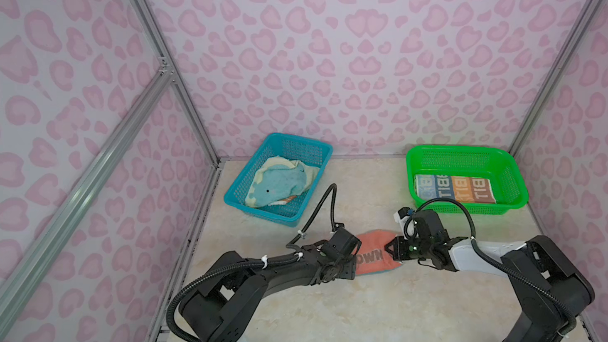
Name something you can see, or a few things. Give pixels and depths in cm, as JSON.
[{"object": "teal yellow hippo towel", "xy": [281, 179], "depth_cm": 109.4}, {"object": "teal plastic basket", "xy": [317, 154], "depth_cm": 115.6}, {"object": "left diagonal aluminium strut", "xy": [66, 219], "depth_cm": 58.3}]
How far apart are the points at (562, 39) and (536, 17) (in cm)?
11.9
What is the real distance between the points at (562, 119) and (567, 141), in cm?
7.5
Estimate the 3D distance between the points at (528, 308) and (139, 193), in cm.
93.2
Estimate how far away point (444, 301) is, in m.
0.876
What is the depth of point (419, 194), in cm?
108.7
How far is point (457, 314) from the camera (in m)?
0.851
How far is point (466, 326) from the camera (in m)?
0.837
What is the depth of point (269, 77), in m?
1.005
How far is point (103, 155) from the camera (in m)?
0.693
